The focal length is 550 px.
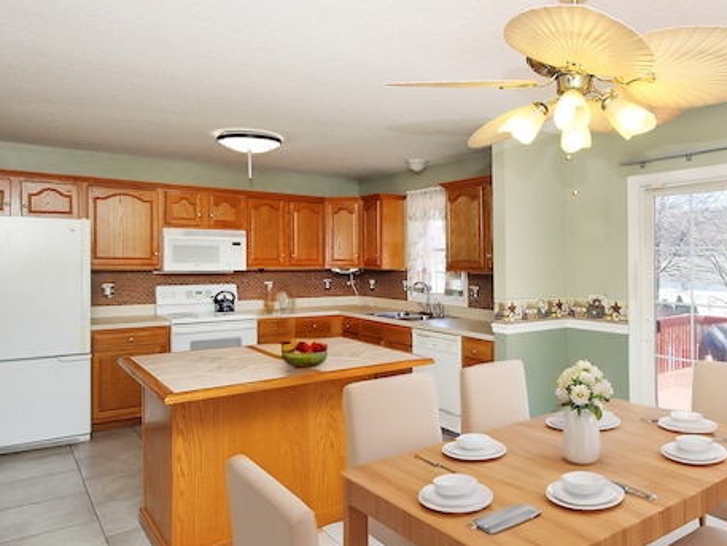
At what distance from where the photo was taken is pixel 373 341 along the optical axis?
5.23 metres

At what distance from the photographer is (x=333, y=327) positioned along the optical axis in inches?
225

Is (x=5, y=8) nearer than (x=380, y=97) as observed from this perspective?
Yes

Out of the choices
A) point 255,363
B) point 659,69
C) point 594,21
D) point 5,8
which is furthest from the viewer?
point 255,363

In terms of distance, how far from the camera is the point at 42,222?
13.5 ft

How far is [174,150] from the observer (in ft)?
16.0

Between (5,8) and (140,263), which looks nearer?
(5,8)

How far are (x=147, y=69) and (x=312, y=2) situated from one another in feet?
3.89

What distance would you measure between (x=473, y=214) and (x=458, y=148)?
23.4 inches

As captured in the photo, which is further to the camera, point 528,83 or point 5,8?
point 5,8

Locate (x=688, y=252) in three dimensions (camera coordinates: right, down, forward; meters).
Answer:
(2.16, -0.14, 3.57)

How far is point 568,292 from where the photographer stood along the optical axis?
430cm

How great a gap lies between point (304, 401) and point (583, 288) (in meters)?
2.44

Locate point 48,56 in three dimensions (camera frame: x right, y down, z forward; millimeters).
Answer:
(-1496, -1033, 2683)

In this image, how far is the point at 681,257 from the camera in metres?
3.61

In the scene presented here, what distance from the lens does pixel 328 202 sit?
19.4ft

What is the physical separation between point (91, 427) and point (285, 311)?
2.08m

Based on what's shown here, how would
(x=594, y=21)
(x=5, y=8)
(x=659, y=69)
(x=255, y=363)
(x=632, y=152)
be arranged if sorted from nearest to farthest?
(x=594, y=21) → (x=659, y=69) → (x=5, y=8) → (x=255, y=363) → (x=632, y=152)

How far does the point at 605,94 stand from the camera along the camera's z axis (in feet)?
5.48

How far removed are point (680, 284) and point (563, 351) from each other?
1020 millimetres

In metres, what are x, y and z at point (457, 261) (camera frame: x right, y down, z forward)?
(0.82, -0.10, 4.77)

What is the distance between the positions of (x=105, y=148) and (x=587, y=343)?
4302 millimetres

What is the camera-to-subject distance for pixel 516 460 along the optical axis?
1.87m
